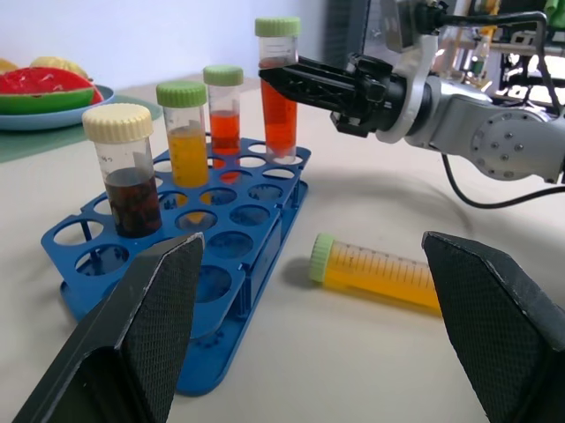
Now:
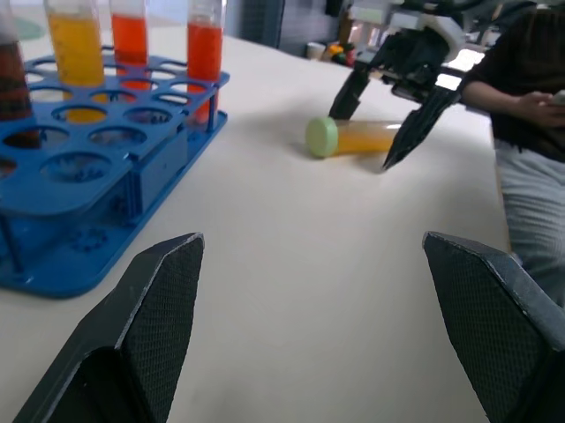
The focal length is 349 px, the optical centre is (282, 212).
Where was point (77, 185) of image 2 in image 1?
[205, 302]
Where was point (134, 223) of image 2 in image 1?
[244, 317]
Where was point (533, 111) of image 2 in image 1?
out of view
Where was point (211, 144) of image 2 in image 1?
[299, 221]
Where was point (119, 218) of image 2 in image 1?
[231, 312]
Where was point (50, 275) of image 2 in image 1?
[185, 374]
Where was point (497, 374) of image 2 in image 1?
on the gripper
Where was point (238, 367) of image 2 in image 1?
out of view
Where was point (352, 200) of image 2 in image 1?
hidden
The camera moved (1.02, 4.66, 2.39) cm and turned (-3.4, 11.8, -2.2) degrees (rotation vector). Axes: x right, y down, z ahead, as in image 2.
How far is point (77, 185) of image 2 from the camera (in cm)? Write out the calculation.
Match in image 1: (205, 302)
Lens distortion: small
Corrected for the turn = (205, 302) rotated by (3.4, -11.8, 2.2) degrees = (123, 281)
Parallax in y = 281 - 185 = 96 px
Pixels from centre = 281 - 212 = 69 px
Depth = (focal length * move down - pixels from centre * move ahead) / parallax = (349 * 4.66 - 69 * 2.39) / 96 = (1626.34 - 164.91) / 96 = 1461.43 / 96 = 15.2 cm
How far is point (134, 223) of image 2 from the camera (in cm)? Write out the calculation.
Match in image 1: (244, 317)
Lens distortion: small
Corrected for the turn = (244, 317) rotated by (3.4, -11.8, 2.2) degrees = (166, 296)
Parallax in y = 296 - 223 = 73 px
Pixels from centre = 296 - 212 = 84 px
Depth = (focal length * move down - pixels from centre * move ahead) / parallax = (349 * 4.66 - 84 * 2.39) / 73 = (1626.34 - 200.76) / 73 = 1425.58 / 73 = 19.5 cm
